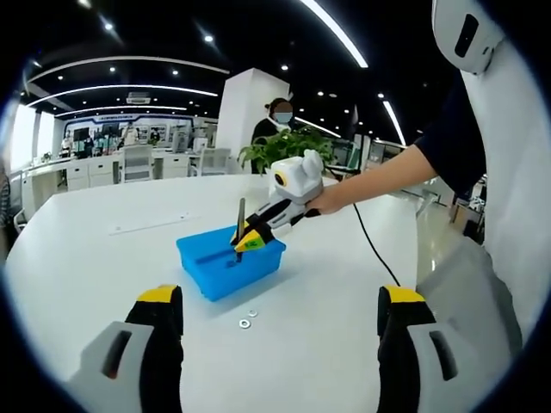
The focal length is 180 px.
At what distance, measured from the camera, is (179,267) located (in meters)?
0.286

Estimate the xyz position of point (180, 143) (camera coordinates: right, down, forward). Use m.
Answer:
(-1.858, -1.200, 2.906)

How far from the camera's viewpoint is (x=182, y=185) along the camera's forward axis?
82.3cm

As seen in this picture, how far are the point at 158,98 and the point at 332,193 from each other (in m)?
6.498

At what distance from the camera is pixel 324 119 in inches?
195.64

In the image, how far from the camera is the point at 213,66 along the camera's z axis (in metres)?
2.875

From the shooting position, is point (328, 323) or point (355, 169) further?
point (355, 169)

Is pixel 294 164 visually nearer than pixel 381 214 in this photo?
Yes

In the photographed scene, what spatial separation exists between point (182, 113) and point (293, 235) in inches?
250.34

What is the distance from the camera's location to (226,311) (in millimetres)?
220

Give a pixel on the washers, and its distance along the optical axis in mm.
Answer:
(245, 323), 205 mm

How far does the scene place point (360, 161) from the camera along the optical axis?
6.213 ft

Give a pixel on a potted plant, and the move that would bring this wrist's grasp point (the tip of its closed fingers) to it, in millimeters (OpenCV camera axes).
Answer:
[280, 146], offset (0, -306, 602)

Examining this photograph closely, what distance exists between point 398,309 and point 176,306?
0.117 metres

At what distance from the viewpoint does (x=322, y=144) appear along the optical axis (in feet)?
2.369

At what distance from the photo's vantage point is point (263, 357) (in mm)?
158

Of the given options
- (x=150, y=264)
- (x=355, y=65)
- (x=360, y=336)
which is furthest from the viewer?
(x=355, y=65)

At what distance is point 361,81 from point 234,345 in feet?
13.703

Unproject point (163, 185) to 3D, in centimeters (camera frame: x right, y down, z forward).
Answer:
(-58.0, -10.8, 77.2)

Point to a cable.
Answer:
(371,244)
